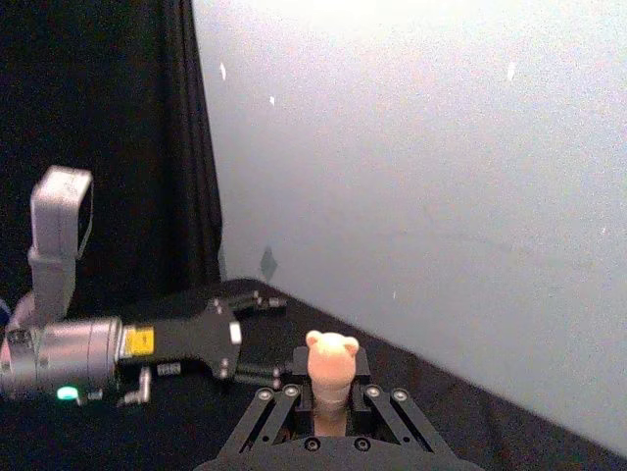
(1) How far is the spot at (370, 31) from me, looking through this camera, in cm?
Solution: 50.8 centimetres.
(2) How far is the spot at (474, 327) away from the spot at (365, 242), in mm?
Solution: It's about 194 millimetres.
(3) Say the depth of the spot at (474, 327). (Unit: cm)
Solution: Approximately 46.7 centimetres.
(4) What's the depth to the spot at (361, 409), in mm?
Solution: Roughly 128 millimetres from the viewpoint.
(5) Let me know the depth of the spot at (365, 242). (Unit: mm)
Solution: Approximately 585 millimetres.
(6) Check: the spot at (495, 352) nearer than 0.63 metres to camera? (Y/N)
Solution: Y
